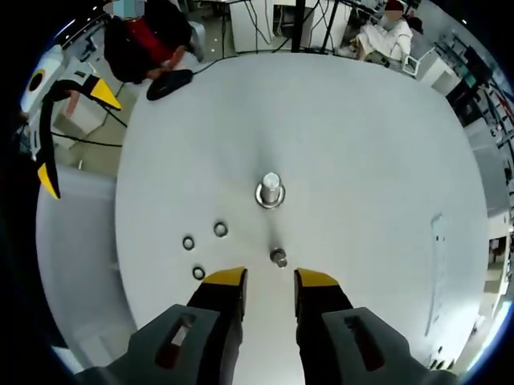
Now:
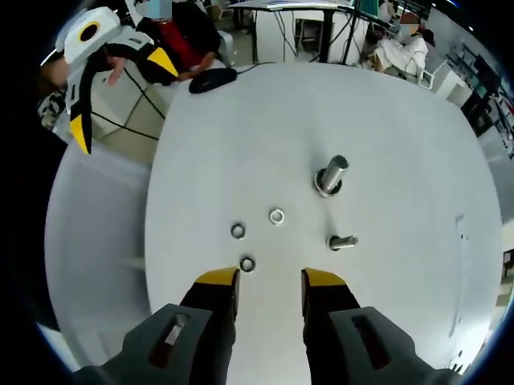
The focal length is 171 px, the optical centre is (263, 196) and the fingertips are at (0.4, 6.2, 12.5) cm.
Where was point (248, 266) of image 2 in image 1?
[199, 275]
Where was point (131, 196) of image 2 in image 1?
[102, 209]
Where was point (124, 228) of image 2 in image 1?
[99, 237]
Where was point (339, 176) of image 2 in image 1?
[276, 190]
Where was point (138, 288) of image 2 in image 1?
[117, 288]
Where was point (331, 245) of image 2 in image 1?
[274, 258]
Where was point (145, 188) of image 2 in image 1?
[113, 201]
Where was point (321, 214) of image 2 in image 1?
[265, 227]
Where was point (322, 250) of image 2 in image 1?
[266, 262]
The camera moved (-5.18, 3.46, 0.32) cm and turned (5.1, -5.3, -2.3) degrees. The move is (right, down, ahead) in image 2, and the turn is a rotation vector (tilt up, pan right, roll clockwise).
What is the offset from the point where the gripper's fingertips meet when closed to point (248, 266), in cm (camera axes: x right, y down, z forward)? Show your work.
Match in image 1: (199, 275)
Lens distortion: too large to triangulate
Depth ≈ 18.9 cm
Right of the camera ≈ -1.8 cm
Down from the camera ≈ 8.3 cm
From the fingertips = (right, down, depth) - fingertips = (-1.8, 8.3, 18.9) - (0.4, 6.2, 12.5) = (-2.2, 2.1, 6.4) cm
Between the fingers? no
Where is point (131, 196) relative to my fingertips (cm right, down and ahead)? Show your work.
Match in image 1: (102, 209)
Lens distortion: too large to triangulate
Depth ≈ 22.7 cm
Right of the camera ≈ -22.5 cm
Down from the camera ≈ 0.1 cm
From the fingertips = (right, down, depth) - fingertips = (-22.5, 0.1, 22.7) - (0.4, 6.2, 12.5) = (-22.9, -6.1, 10.2) cm
Between the fingers? no
